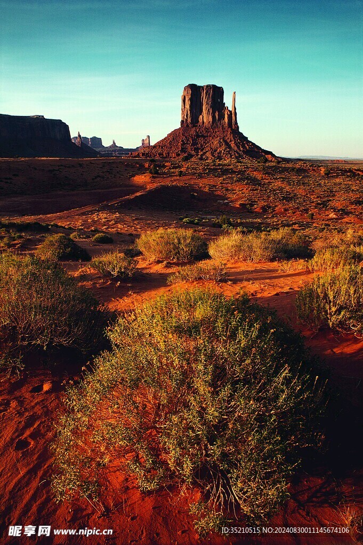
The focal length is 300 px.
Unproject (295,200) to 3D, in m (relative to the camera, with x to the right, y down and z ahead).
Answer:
(13.04, -8.26, 33.84)

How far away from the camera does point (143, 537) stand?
2.35m

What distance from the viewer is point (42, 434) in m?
3.27

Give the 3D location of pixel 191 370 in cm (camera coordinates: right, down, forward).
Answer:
(9, 86, 260)

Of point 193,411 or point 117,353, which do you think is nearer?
point 193,411

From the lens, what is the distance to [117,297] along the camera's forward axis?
7352mm

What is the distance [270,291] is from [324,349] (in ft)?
8.62

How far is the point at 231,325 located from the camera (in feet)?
9.36

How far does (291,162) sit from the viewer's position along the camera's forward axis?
70500 millimetres

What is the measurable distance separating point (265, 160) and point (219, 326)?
69.1m

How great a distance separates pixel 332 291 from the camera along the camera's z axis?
16.9 feet

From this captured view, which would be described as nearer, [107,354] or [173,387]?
[173,387]

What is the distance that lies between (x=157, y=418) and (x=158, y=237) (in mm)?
9869

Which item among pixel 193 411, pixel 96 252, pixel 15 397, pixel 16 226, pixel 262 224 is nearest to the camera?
pixel 193 411

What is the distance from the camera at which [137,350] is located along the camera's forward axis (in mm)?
2816

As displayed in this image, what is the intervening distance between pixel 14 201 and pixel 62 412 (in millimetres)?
32656

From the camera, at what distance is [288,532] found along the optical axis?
2.39m

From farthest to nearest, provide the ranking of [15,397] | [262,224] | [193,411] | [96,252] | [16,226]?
[262,224] → [16,226] → [96,252] → [15,397] → [193,411]

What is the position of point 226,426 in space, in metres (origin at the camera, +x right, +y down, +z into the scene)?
(0.36, 1.25, 2.39)

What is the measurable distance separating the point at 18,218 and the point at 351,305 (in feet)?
88.0

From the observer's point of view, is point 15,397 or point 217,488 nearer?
point 217,488

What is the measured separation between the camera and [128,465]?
2.40 m

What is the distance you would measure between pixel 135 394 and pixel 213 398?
0.73 m
